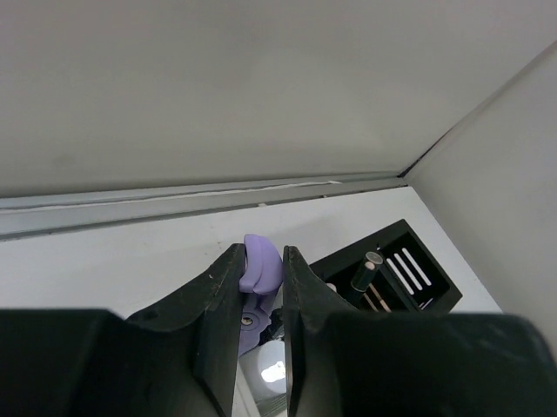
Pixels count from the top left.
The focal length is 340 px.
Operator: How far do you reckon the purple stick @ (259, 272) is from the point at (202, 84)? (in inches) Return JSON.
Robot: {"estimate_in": 9.6}
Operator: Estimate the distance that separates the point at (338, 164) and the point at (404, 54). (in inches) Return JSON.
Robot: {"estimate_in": 9.2}
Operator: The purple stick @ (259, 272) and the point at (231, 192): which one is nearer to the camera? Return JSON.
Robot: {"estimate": "purple stick @ (259, 272)"}
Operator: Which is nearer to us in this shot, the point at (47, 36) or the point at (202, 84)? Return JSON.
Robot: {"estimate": "point at (47, 36)"}
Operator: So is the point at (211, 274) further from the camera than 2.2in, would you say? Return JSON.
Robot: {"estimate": true}
